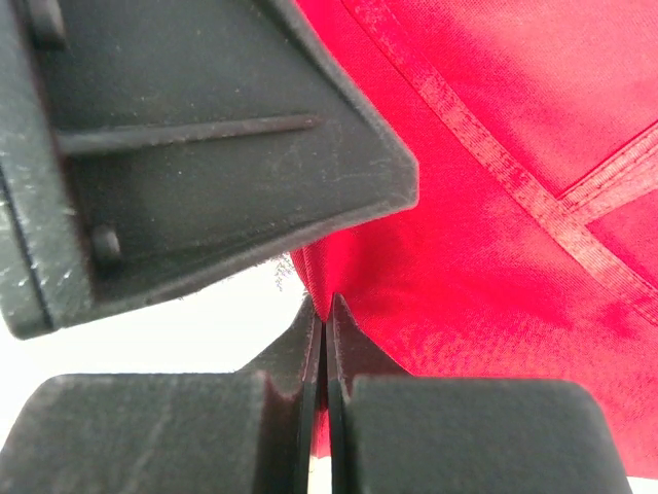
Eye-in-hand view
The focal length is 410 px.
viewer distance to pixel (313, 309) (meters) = 0.124
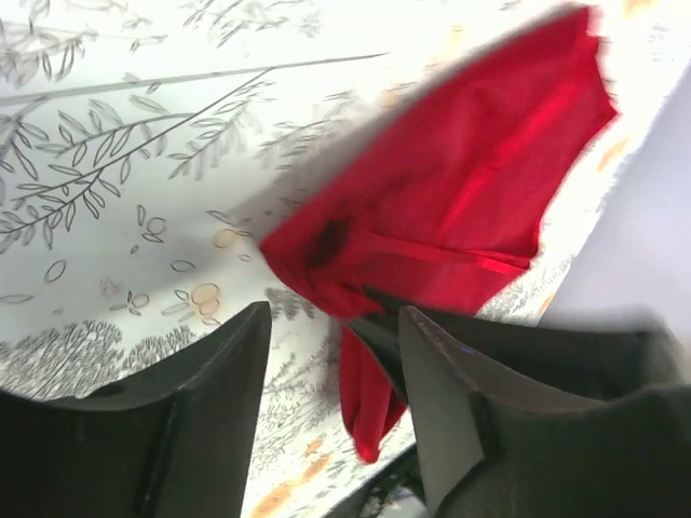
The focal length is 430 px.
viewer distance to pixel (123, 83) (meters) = 0.106
